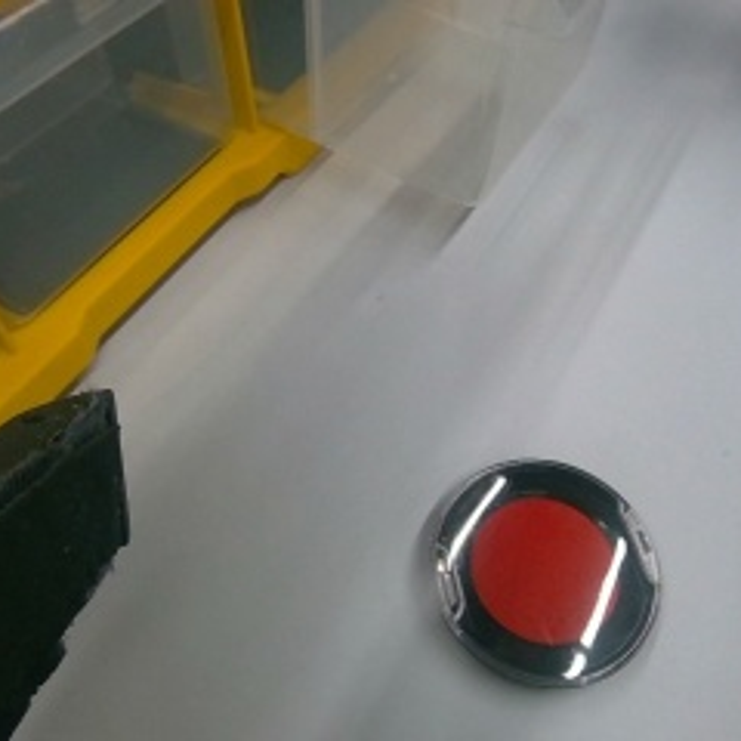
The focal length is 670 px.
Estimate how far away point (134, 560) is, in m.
0.189
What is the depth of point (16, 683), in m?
0.065
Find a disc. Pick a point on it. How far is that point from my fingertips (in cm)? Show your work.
Where the fingertips would meet: pixel (449, 415), depth ≈ 11.4 cm
Disc: pixel (541, 569), depth ≈ 18.4 cm
Forward = object depth - fingertip depth = 18.4 - 11.4 = 7.0 cm
Right of the fingertips ≈ 3.1 cm
Down from the fingertips ≈ 4.7 cm
Total distance = sqrt(forward^2 + right^2 + down^2) = sqrt(7.0^2 + 3.1^2 + 4.7^2) = 9.0 cm
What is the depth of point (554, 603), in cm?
17.8
